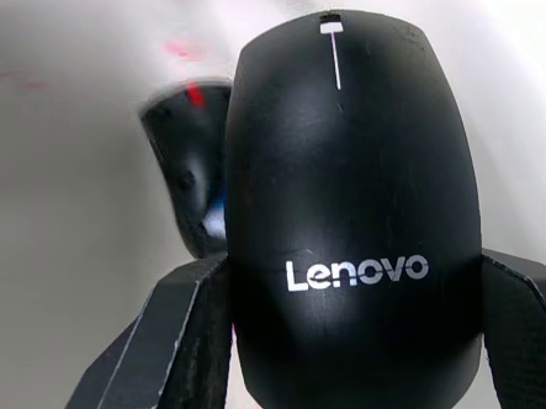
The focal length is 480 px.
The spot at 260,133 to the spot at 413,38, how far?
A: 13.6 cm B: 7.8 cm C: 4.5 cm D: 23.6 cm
C
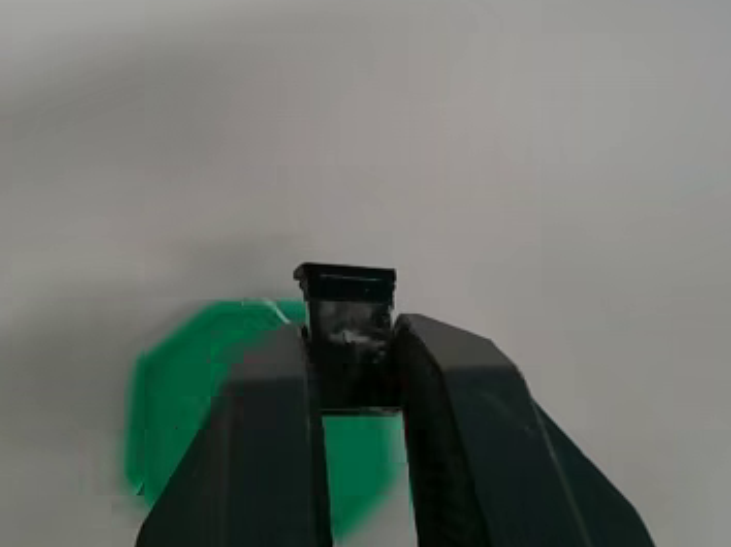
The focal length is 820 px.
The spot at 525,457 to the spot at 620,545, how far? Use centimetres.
1.0 cm
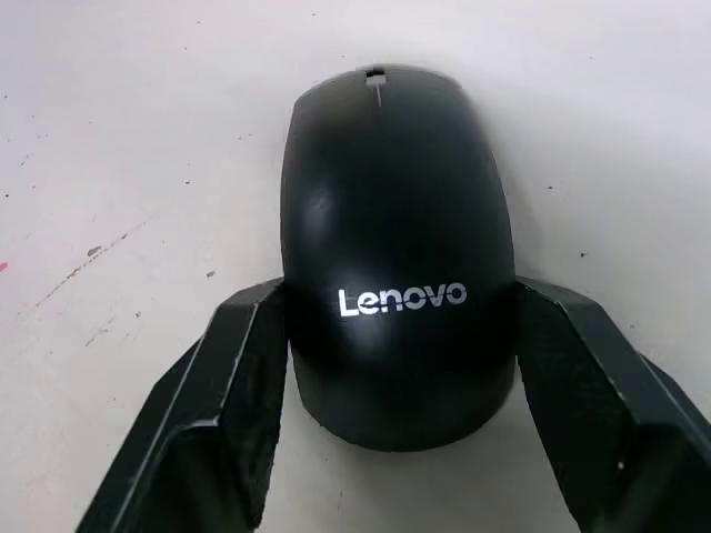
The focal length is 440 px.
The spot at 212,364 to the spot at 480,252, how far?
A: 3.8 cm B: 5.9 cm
B
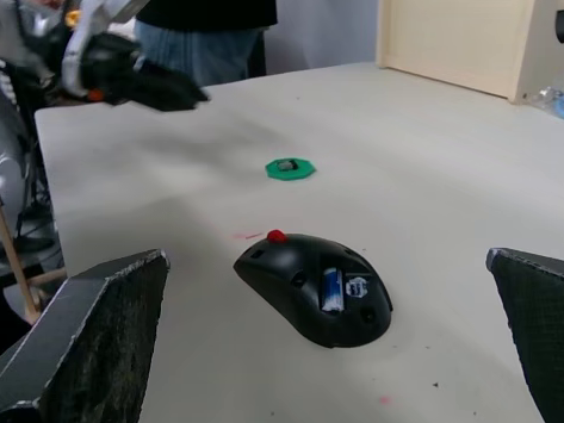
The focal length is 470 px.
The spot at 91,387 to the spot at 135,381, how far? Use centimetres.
1.6 cm
